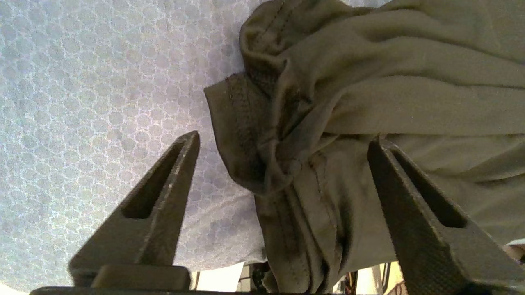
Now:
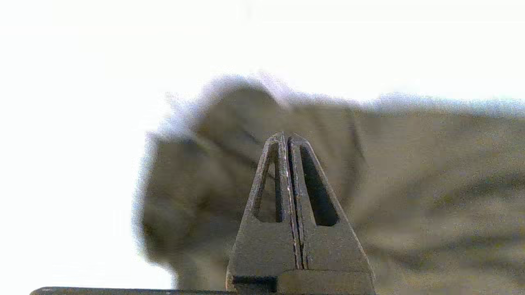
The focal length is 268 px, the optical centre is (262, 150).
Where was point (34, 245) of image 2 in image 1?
[99, 222]
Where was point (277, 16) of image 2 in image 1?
out of view
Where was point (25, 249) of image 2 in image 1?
[90, 228]
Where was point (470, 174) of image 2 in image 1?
out of view
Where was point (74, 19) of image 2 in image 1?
out of view
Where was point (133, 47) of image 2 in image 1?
out of view
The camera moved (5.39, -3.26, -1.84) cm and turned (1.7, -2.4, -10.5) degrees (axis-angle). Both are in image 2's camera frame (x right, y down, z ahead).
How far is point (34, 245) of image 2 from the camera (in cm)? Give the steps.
Match in image 1: (99, 222)
Lens distortion: small
Corrected for the turn = (99, 222) rotated by (-1.7, 2.4, 10.5) degrees = (102, 199)
Shift in x = 102 − 34 = 68 px
Pixels from centre = 102 − 262 = -160 px
Depth = (focal length × move right − pixels from centre × move ahead) ÷ shift = (268 × 5.39 − (-160) × (-1.84)) ÷ 68 = (1444.52 − 294.4) ÷ 68 = 1150.12 ÷ 68 = 16.9 cm
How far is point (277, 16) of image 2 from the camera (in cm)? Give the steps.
Match in image 1: out of view, so can't triangulate
Depth by eye ≈ 15.9 cm
